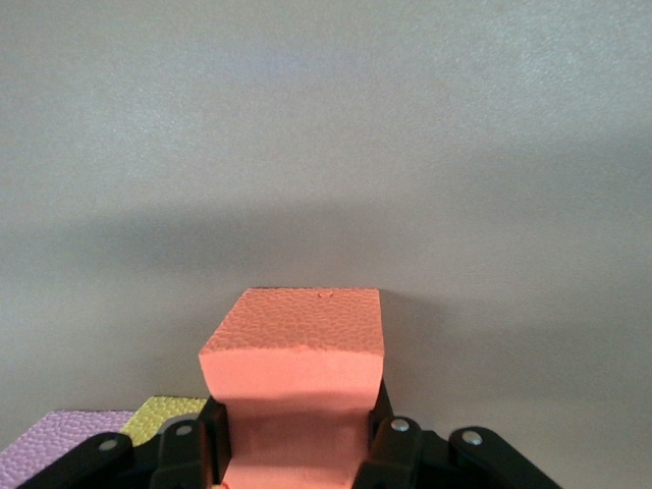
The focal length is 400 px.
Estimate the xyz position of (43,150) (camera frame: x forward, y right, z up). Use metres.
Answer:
(0.180, -0.132, 0.044)

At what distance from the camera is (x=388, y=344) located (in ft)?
0.59

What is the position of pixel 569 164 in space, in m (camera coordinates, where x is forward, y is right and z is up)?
(0.152, 0.094, 0.032)

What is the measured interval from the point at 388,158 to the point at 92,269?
15.2 centimetres

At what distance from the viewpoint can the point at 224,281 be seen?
0.18m

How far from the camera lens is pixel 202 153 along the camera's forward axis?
0.17m

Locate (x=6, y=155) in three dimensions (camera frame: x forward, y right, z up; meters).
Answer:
(0.183, -0.151, 0.043)

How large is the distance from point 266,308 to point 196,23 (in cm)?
11.7

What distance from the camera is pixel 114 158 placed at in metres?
0.18

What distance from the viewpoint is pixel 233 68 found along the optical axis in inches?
6.30

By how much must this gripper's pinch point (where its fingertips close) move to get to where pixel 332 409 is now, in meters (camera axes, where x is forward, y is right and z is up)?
(-0.045, 0.012, 0.011)

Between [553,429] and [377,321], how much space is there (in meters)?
0.12

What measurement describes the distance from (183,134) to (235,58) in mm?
39

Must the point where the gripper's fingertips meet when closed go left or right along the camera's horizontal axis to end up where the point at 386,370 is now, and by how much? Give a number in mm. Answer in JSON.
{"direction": "right", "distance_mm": 38}

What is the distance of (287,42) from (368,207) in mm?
73

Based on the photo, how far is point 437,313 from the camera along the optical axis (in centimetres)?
17.4

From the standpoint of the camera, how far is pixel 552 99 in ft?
0.48

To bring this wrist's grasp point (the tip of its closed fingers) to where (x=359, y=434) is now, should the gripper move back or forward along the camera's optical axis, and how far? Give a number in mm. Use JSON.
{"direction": "back", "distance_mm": 43}

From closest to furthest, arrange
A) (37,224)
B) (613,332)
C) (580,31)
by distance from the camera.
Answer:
(580,31) → (613,332) → (37,224)

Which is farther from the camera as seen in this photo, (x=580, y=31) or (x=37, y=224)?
(x=37, y=224)

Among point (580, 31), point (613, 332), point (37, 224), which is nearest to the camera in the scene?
point (580, 31)

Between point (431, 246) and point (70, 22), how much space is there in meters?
0.18

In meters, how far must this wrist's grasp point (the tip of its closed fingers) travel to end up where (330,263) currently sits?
0.06

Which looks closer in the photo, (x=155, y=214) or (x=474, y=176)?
(x=474, y=176)

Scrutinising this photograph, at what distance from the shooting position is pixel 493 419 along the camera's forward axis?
0.18 m

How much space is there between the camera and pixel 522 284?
166mm

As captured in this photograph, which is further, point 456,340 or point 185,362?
point 185,362
